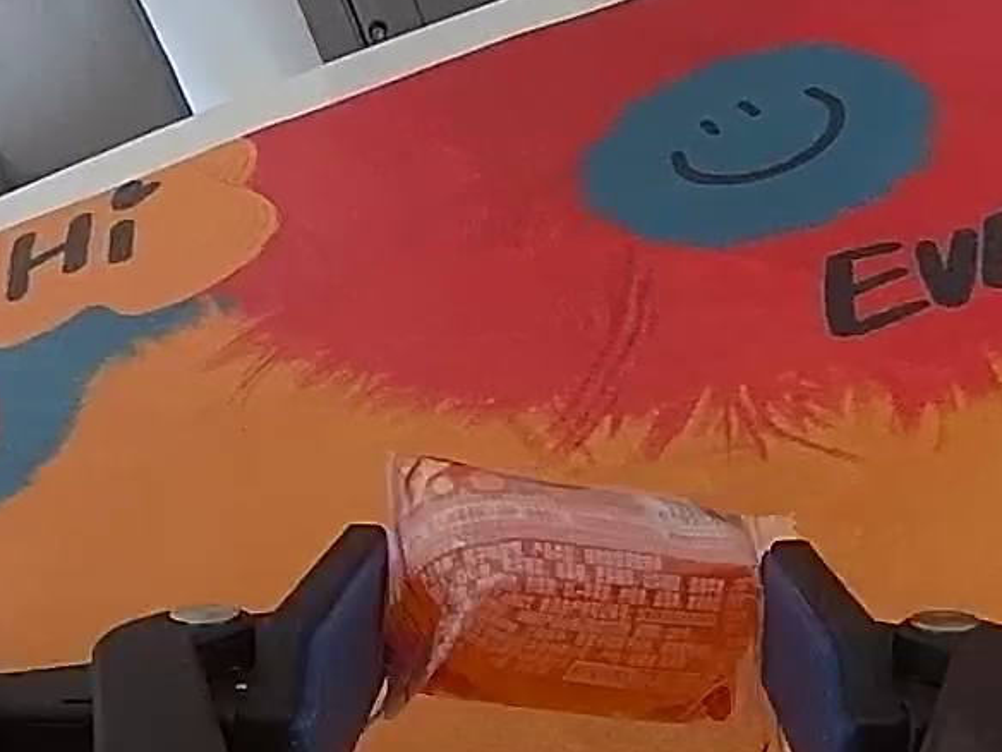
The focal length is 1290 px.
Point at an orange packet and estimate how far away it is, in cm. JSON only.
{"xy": [572, 617], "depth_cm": 12.4}
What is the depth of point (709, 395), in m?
0.265
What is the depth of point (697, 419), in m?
0.261
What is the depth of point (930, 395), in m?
0.248
